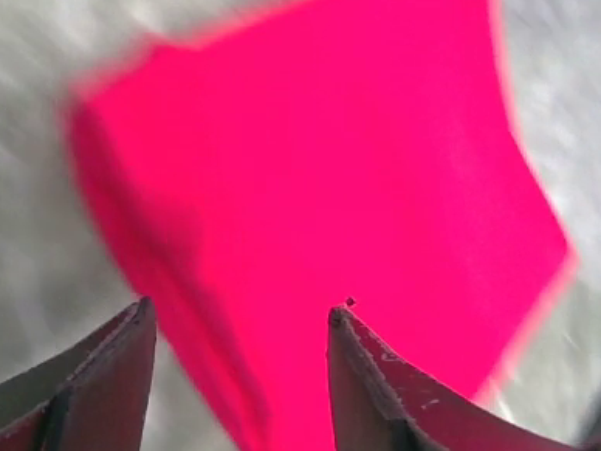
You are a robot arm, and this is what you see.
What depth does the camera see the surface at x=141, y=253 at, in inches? 8.3 inches
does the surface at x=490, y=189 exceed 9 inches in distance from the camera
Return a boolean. True
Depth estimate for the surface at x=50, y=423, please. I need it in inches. 3.0 inches
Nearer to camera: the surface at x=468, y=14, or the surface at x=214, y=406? The surface at x=214, y=406
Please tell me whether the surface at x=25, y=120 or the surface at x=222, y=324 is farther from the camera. The surface at x=222, y=324
